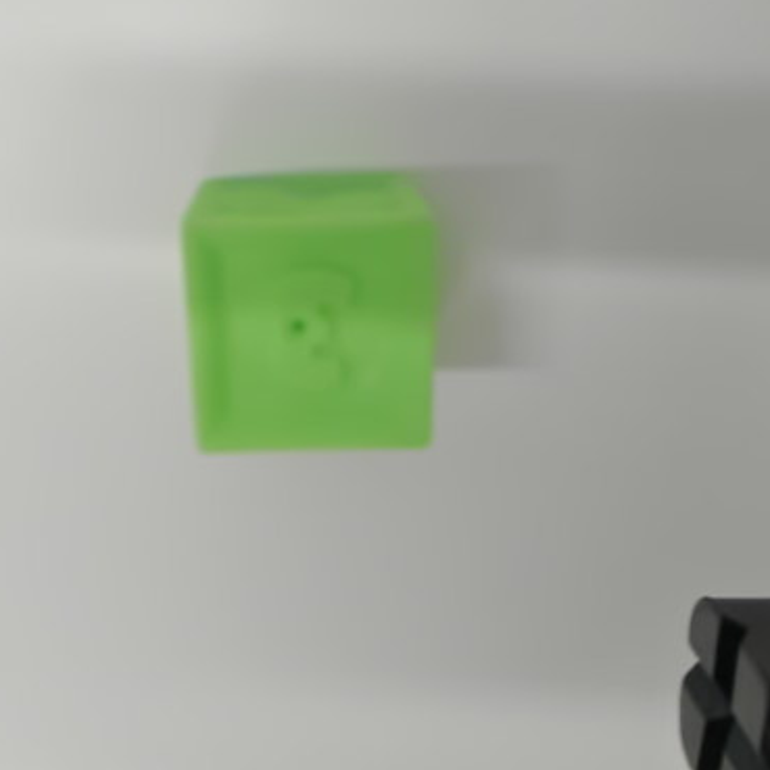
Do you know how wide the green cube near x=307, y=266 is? Around 5.3cm.
